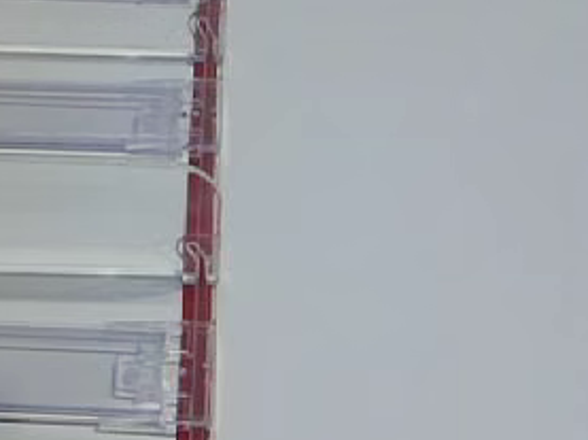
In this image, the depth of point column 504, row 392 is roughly 33.7 cm.
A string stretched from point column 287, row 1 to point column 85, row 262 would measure 16.6 cm.
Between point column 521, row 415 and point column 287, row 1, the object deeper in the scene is point column 287, row 1.
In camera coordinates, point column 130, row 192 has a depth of 38.0 cm.
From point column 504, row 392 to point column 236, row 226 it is 10.8 cm.
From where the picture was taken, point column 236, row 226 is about 37.3 cm away.
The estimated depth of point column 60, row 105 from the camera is 40.7 cm.
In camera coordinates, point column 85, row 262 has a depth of 35.6 cm.
